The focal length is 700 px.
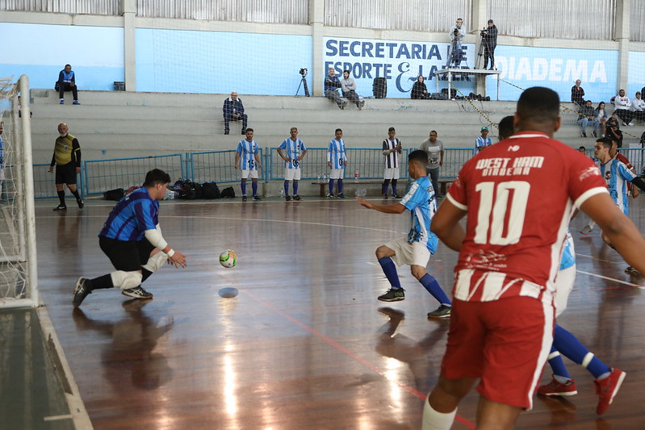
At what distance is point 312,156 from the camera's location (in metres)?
21.7

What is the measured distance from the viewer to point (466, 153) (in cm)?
2319

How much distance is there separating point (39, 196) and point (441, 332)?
53.7 ft

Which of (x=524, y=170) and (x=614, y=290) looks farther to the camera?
(x=614, y=290)

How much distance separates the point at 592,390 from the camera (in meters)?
4.35

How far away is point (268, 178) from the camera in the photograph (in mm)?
20797

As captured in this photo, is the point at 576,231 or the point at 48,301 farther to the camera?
the point at 576,231

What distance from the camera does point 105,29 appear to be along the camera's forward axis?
2544 centimetres

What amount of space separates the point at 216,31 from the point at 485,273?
83.9 feet

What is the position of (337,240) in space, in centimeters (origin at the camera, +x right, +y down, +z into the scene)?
(23, 40, 1123)

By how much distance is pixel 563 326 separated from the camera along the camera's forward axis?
589 cm

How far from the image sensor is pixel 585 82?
30.9 metres

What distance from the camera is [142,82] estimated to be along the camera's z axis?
2606 cm

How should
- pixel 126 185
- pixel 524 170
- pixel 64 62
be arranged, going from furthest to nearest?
pixel 64 62 → pixel 126 185 → pixel 524 170

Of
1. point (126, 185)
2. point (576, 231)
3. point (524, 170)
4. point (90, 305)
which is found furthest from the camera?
point (126, 185)

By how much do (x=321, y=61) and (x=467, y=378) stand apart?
2580 cm

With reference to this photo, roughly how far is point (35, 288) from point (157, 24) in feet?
69.7

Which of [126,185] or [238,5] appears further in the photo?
[238,5]

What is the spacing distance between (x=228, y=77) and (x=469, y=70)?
947cm

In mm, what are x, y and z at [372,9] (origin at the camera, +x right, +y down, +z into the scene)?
(2045, -8410, 28547)

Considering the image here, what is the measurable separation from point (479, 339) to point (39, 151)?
19.4 m

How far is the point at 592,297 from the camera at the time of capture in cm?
712

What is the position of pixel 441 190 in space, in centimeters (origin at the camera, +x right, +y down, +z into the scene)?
(365, -75, 2150)
